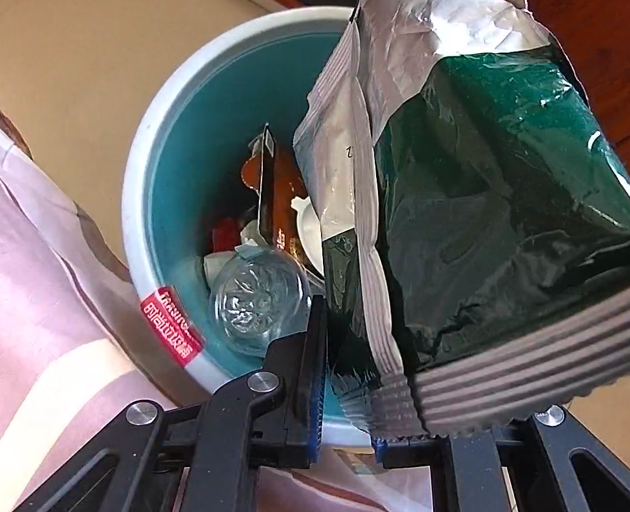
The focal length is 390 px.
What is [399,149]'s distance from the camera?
0.07 metres

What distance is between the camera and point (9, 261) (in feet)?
0.35

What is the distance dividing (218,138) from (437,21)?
19.1 centimetres

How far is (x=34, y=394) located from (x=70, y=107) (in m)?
0.72

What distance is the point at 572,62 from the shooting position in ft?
1.21

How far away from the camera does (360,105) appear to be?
0.09m

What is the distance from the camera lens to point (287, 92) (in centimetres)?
24.5

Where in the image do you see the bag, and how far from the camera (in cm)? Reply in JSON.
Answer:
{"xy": [485, 204], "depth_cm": 5.4}

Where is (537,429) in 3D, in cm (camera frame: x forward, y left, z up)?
(6.2, -4.3, -3.6)

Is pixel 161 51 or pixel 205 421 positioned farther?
pixel 161 51

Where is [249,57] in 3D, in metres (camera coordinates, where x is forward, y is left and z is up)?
(0.196, 0.038, 0.110)

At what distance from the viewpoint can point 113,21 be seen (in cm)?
64.3

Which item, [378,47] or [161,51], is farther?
[161,51]

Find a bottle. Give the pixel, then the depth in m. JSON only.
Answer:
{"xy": [258, 299], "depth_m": 0.220}

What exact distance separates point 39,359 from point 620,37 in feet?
1.80

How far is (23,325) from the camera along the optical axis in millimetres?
93

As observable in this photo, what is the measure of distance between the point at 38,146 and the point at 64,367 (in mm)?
697

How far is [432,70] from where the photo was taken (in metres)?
0.06

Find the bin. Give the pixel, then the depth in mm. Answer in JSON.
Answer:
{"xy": [142, 153], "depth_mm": 146}

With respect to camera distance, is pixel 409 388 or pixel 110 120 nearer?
pixel 409 388
